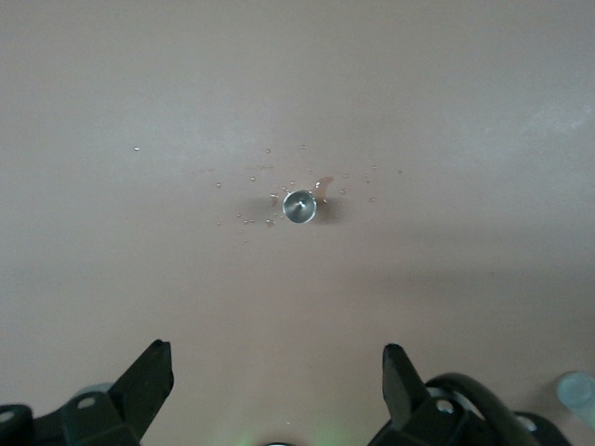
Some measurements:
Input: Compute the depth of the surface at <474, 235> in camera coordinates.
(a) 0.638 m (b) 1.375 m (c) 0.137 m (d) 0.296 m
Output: (a) 0.638 m
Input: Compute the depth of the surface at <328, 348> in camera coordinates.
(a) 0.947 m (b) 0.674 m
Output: (b) 0.674 m
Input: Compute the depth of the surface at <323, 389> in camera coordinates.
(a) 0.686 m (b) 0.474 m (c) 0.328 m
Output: (a) 0.686 m
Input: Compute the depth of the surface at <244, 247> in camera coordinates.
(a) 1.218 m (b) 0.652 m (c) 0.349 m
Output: (b) 0.652 m
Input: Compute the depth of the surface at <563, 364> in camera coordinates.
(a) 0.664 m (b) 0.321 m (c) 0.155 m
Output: (a) 0.664 m
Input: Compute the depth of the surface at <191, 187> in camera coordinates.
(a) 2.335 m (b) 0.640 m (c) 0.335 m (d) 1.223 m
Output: (b) 0.640 m
